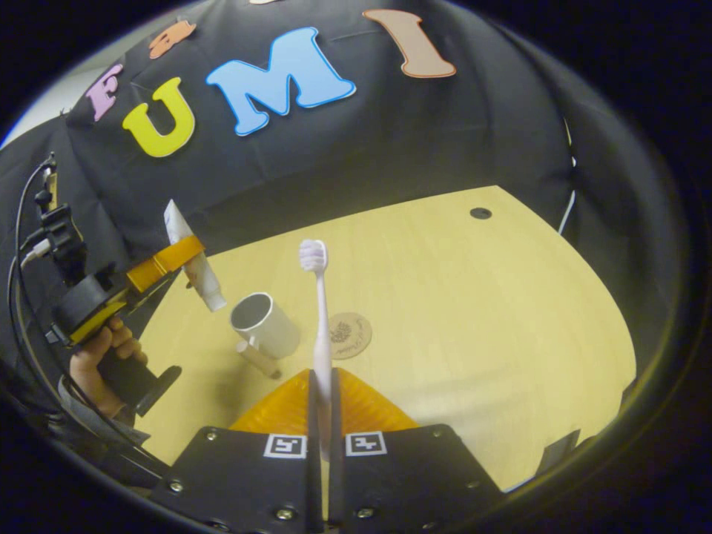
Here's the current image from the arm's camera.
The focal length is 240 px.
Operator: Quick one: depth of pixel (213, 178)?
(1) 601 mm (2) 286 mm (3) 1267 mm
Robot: 1
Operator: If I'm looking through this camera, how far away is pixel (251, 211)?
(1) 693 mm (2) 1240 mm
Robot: 1
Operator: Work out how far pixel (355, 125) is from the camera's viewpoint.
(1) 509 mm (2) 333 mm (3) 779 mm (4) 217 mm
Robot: 1
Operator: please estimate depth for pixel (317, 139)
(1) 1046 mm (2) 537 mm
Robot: 2
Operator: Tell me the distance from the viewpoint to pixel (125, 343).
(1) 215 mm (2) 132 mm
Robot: 2
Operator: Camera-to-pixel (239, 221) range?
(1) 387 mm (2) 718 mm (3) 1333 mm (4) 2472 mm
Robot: 2
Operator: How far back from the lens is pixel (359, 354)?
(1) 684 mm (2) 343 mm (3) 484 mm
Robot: 2
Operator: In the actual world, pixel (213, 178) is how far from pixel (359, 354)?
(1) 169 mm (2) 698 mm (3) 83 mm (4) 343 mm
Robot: 2
